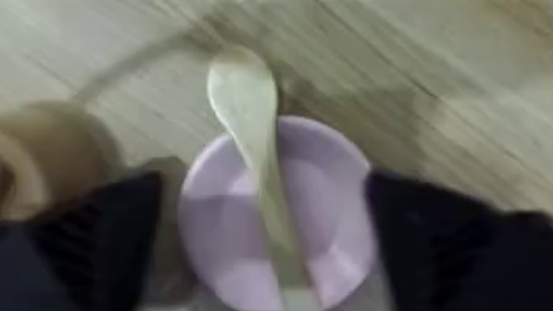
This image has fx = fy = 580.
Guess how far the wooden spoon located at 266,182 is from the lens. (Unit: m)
Around 0.217 m
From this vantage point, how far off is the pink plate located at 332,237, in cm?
Around 22.5 cm
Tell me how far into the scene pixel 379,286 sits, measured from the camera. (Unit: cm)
Around 23.5 cm
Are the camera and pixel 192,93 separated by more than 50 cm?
No
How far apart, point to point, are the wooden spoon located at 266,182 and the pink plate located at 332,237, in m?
Around 0.034 m
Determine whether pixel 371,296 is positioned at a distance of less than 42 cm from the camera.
Yes
